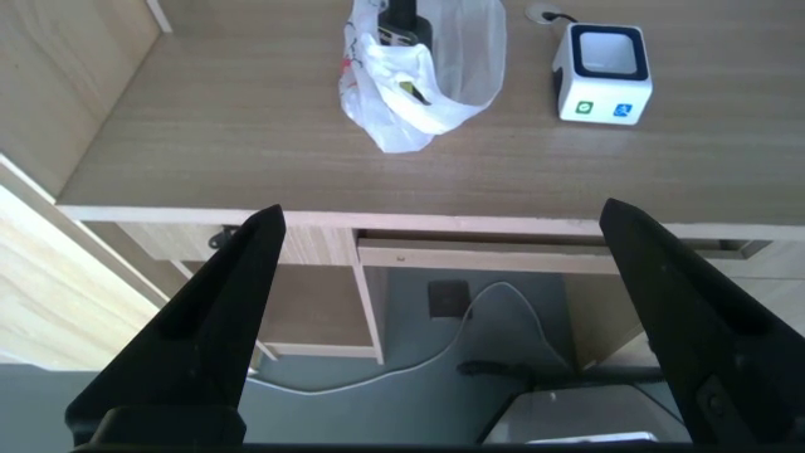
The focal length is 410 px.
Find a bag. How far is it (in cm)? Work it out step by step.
Location: (457, 76)
Edge pixels: (341, 76), (503, 76)
Size in pixels = 503 − 341 = 162 px
Physical size ≈ 19.7 cm
Depth = focal length × physical size / size in pixels = 410 × 19.7 / 162 = 49.9 cm
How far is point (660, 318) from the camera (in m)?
0.10
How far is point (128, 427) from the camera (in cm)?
6.2
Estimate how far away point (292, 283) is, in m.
1.03
